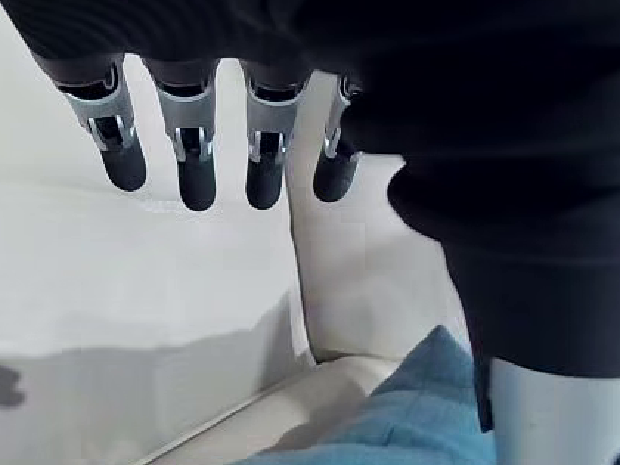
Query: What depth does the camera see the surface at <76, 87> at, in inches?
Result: The depth is 4.5 in.
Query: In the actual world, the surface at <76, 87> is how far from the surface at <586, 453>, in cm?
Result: 13.5 cm or so.
